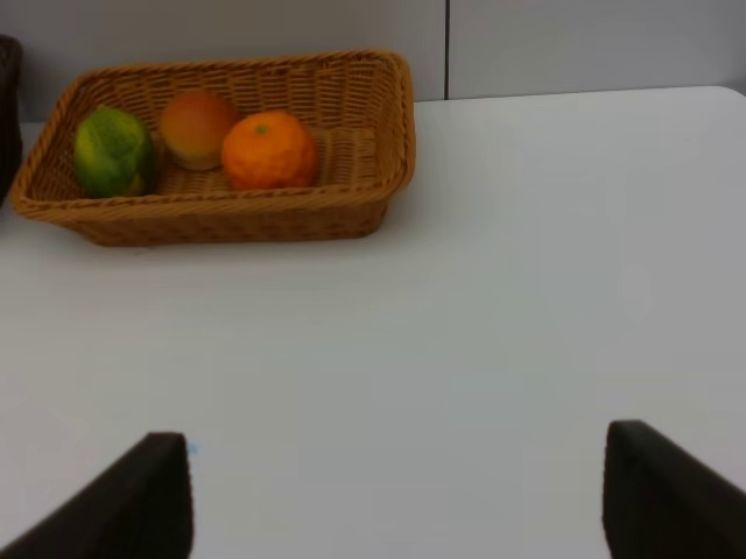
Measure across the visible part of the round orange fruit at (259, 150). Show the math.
True size ~ 7.3 cm
Edge pixels: (222, 152), (315, 147)
Size in pixels = sqrt((315 - 222)**2 + (152 - 147)**2) = 93 px
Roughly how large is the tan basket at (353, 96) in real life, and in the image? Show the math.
True size ~ 29.7 cm
Edge pixels: (25, 163), (413, 140)
Size in pixels = sqrt((413 - 25)**2 + (163 - 140)**2) = 389 px
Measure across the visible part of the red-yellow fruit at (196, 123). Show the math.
True size ~ 6.7 cm
Edge pixels: (180, 164), (210, 92)
Size in pixels = sqrt((210 - 180)**2 + (164 - 92)**2) = 78 px
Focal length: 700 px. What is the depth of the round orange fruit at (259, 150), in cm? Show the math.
Depth = focal length * true size / size in pixels = 700 * 7.3 / 93 = 54.9 cm
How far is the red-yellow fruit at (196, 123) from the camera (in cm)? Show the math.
Depth = focal length * true size / size in pixels = 700 * 6.7 / 78 = 60.1 cm
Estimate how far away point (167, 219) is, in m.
0.513
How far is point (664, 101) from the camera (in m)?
0.648
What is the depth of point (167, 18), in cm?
61.9
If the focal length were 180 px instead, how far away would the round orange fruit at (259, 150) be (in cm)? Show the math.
Depth = focal length * true size / size in pixels = 180 * 7.3 / 93 = 14.1 cm
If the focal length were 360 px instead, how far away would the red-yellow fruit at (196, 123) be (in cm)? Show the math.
Depth = focal length * true size / size in pixels = 360 * 6.7 / 78 = 30.9 cm
